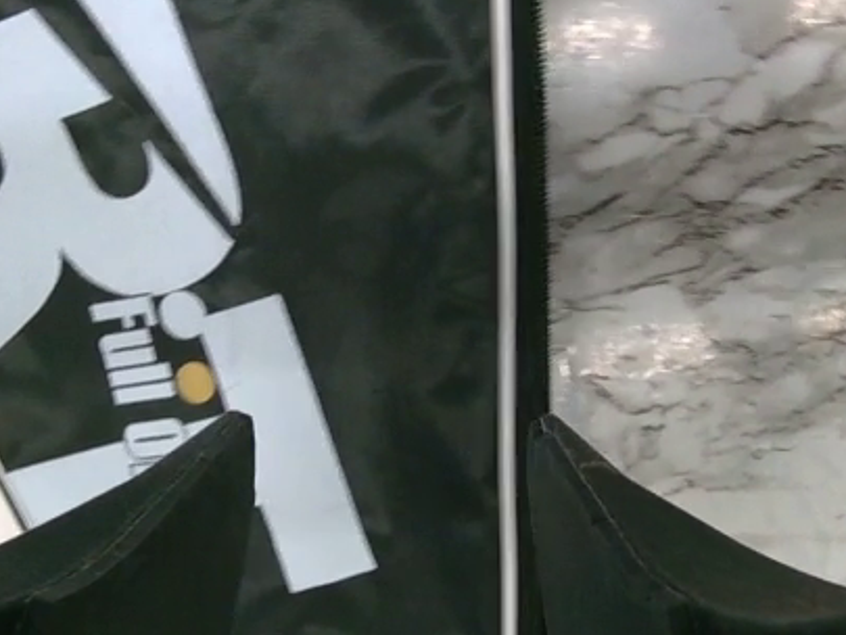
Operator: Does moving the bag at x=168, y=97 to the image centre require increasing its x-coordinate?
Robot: Yes.
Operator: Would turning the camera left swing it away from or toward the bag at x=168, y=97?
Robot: Toward.
